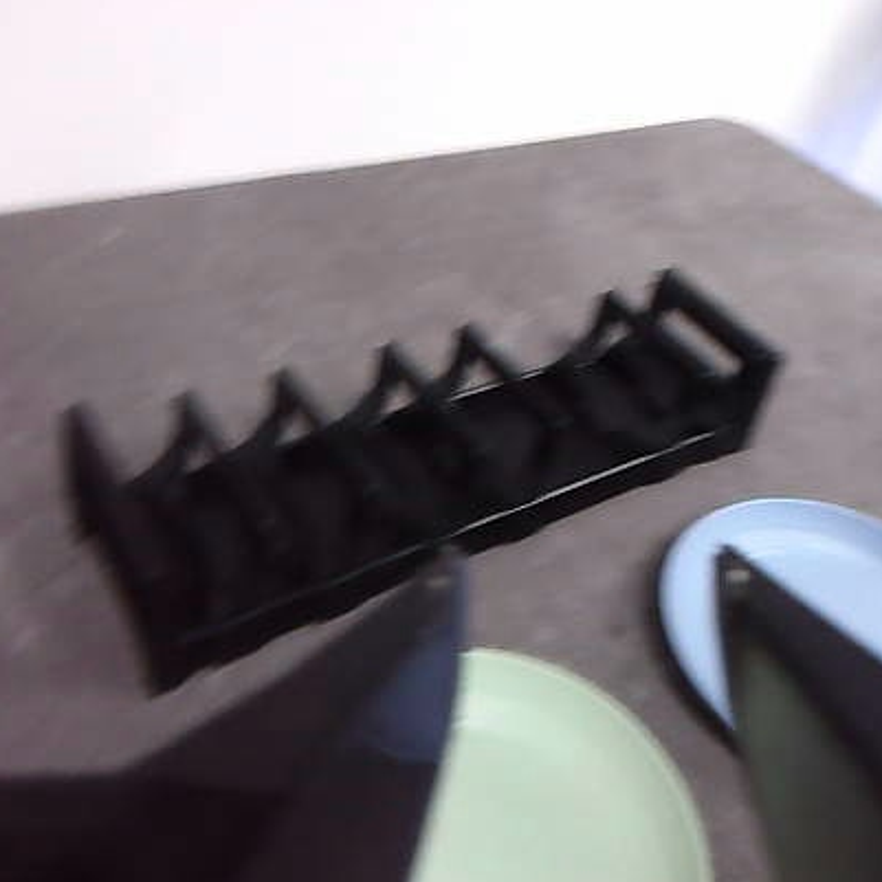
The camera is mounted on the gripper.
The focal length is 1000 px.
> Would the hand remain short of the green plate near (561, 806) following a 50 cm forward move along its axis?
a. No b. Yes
a
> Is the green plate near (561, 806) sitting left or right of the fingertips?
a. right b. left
b
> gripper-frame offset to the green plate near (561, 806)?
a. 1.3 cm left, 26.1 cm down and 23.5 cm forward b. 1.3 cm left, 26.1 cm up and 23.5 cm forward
a
